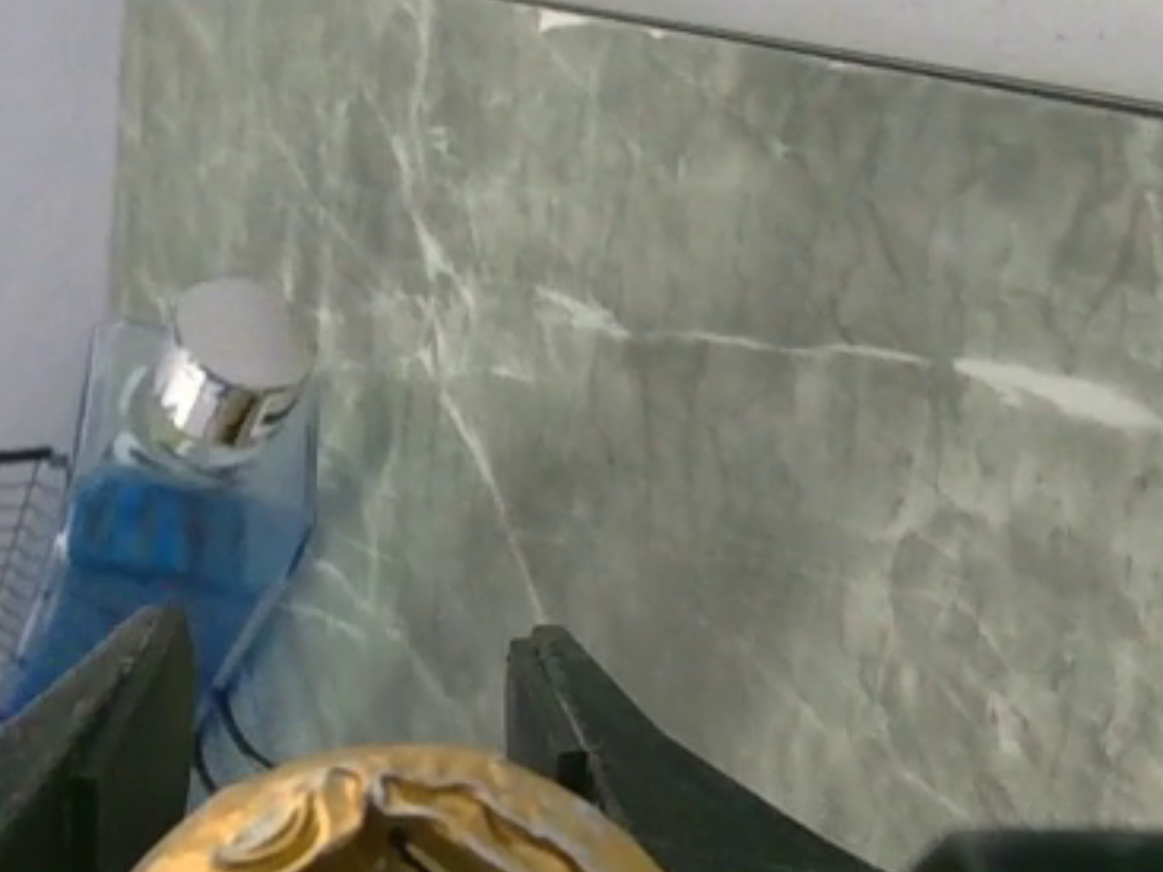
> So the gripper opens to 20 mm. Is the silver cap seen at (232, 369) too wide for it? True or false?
true
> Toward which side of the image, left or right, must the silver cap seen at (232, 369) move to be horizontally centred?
right
